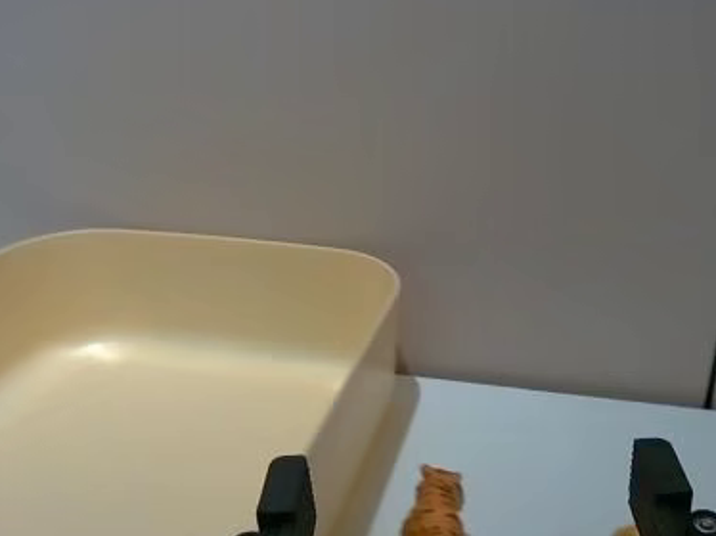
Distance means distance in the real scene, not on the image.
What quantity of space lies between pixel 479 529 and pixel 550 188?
188 millimetres

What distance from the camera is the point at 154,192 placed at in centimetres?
48.1

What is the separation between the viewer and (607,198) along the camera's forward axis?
0.407 metres

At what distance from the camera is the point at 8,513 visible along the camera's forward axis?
382 millimetres

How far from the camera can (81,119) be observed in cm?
47.4

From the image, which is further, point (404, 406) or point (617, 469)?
point (404, 406)

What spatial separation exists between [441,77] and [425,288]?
0.125m

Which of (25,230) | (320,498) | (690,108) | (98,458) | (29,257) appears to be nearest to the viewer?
(320,498)

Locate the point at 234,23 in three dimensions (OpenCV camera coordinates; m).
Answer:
(-0.065, -0.131, 0.426)

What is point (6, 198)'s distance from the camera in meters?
0.512

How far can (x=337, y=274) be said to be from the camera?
455mm

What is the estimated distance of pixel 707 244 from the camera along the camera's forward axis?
0.401 m

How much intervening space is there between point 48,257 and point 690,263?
15.05 inches

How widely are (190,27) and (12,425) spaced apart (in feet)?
0.797

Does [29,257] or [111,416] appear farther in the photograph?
[29,257]

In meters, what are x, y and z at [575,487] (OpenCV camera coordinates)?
(0.113, 0.114, 0.376)

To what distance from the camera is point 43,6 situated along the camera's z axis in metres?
0.452

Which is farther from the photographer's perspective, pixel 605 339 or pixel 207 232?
pixel 207 232

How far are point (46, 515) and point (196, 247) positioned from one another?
0.566 feet

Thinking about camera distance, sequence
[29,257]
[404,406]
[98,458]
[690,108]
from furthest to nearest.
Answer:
[29,257], [404,406], [98,458], [690,108]

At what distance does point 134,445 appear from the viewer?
1.392 ft

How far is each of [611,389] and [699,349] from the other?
59 millimetres

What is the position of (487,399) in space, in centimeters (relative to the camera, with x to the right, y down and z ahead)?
(7.8, 8.0, 44.8)
